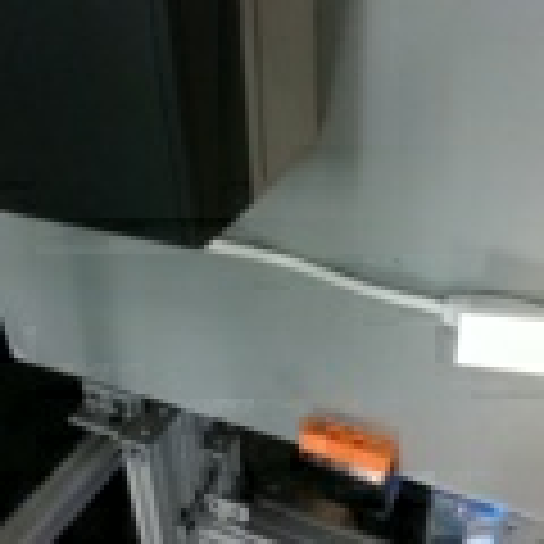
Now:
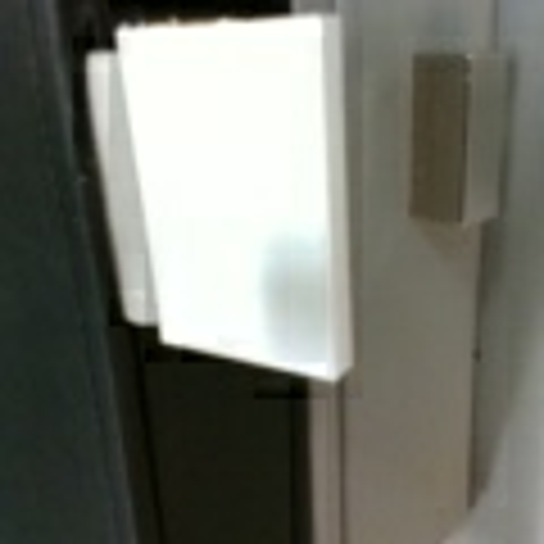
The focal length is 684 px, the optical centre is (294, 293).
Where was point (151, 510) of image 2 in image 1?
[181, 53]
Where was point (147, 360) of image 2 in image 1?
out of view
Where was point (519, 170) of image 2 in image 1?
out of view
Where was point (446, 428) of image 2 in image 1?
[305, 65]
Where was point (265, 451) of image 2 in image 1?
[225, 37]
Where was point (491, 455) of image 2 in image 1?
[329, 94]
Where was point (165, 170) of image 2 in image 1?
out of view
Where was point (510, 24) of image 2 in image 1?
out of view
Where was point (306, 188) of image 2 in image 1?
out of view
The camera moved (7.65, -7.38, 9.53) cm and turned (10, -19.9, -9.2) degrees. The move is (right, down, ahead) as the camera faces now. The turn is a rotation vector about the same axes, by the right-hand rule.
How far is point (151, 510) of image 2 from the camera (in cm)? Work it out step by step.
In image 1: (181, 53)
Lens distortion: small
Without the rotation = (181, 53) rotated by (-10, 19.9, 9.2) degrees = (450, 184)
Disparity in y = 184 - 510 = -326 px
Pixels from centre = 184 - 293 = -109 px
Depth = (focal length · move down - pixels from centre · move ahead) / disparity = (684 · (-7.38) - (-109) · 9.53) / (-326) = (-5047.92 - (-1038.77)) / (-326) = -4009.15 / (-326) = 12.3 cm
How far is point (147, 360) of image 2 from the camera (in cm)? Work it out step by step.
In image 1: out of view, so can't triangulate
Depth by eye ≈ 11.7 cm
